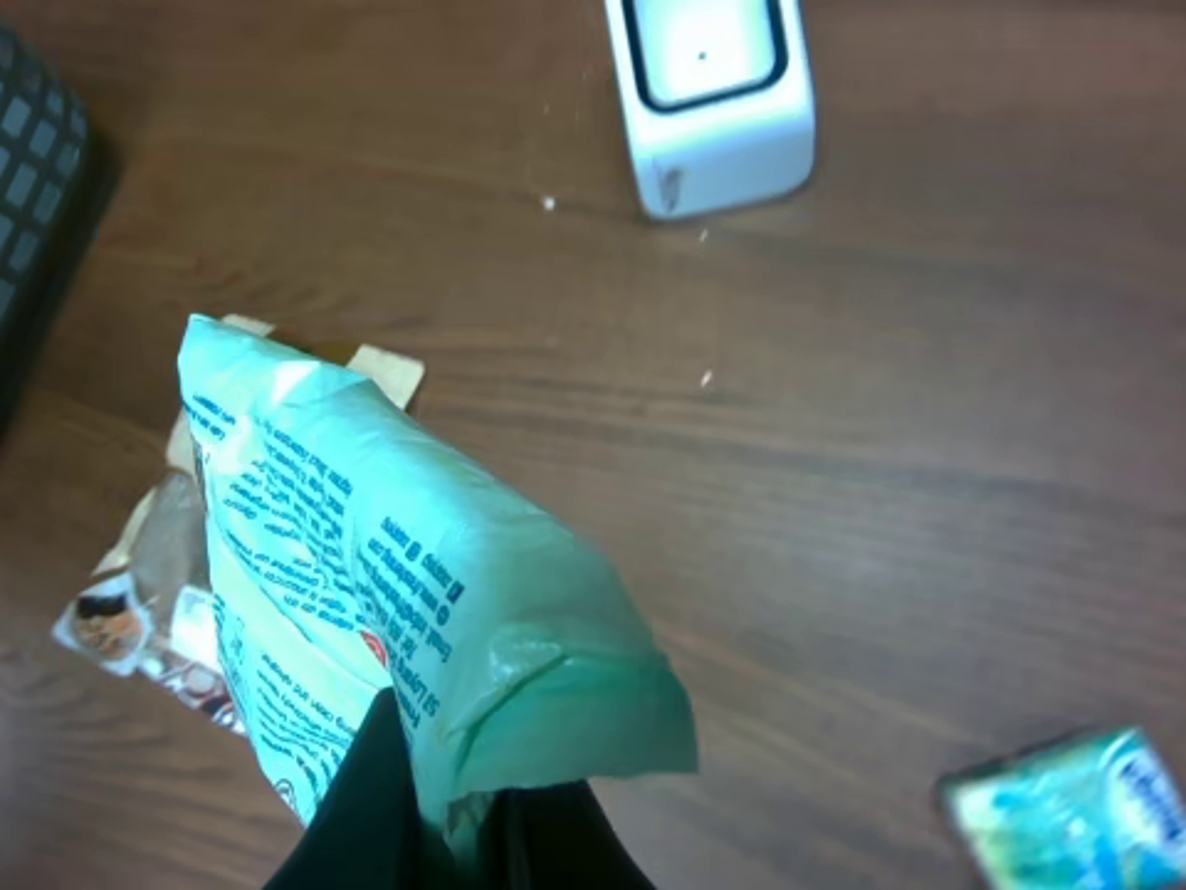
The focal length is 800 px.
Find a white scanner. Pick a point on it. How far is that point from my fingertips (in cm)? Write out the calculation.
Where the fingertips would meet: at (485, 736), depth ≈ 9.5 cm
White scanner: at (710, 53), depth ≈ 38.6 cm
Forward = object depth - fingertip depth = 38.6 - 9.5 = 29.1 cm
Right of the fingertips ≈ 10.9 cm
Down from the fingertips ≈ -22.3 cm
Straight-line distance = √(forward² + right² + down²) = √(29.1² + 10.9² + (-22.3)²) = 38.2 cm
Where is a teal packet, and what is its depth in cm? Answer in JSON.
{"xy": [1068, 814], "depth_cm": 30.2}
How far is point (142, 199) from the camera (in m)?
0.58
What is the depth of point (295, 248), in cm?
52.6
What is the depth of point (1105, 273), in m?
0.37
